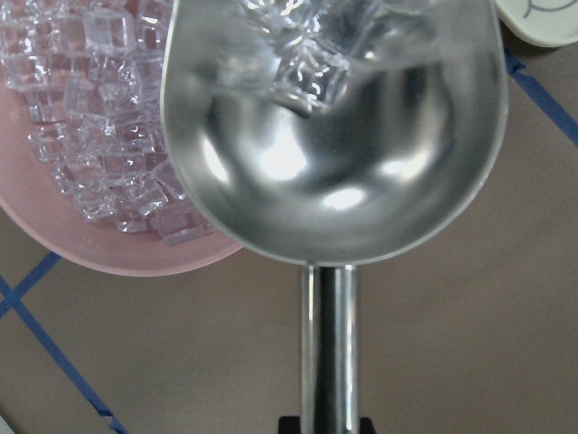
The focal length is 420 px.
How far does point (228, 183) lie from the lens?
13.5 centimetres

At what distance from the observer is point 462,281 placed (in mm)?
288

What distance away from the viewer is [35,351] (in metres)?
0.343

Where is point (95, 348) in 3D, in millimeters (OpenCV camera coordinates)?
(-156, 106, 334)

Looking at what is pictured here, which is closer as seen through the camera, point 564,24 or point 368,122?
point 368,122

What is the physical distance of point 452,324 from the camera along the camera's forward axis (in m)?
0.291

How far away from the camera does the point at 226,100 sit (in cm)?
14.2

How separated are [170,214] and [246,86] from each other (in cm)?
13.6

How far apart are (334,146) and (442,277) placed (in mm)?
184

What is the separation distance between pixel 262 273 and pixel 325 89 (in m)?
0.187

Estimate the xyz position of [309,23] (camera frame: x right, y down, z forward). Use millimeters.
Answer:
(7, -67, 145)

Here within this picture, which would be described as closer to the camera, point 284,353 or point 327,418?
point 327,418

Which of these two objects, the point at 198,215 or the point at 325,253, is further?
the point at 198,215

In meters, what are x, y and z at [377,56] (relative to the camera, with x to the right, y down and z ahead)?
(0.030, -0.055, 0.145)

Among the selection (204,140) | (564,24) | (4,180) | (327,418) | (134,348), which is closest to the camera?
(327,418)

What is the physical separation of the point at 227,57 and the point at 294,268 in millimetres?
190

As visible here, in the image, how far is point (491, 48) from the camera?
0.431 ft

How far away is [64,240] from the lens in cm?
24.1

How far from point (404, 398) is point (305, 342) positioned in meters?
0.225

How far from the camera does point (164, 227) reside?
25.8cm

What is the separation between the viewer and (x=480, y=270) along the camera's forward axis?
0.286 m

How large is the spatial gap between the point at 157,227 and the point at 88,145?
7.0 centimetres

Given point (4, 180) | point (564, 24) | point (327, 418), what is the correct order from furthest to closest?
1. point (564, 24)
2. point (4, 180)
3. point (327, 418)
